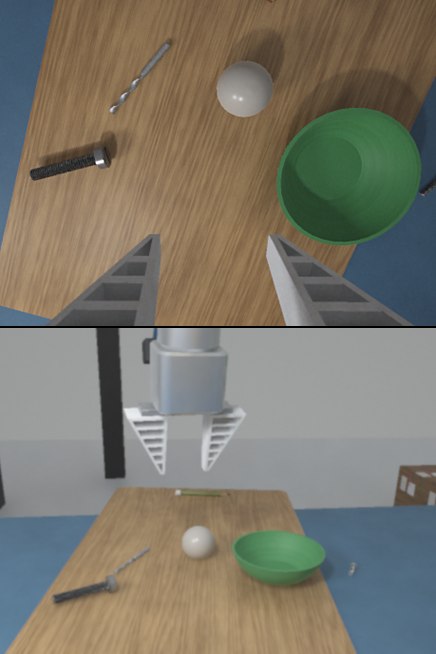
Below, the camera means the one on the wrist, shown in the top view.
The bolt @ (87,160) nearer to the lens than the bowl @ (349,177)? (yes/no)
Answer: Yes.
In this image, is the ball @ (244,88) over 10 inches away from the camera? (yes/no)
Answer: No.
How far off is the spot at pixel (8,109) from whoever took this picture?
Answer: The spot at pixel (8,109) sits about 0.206 metres away.
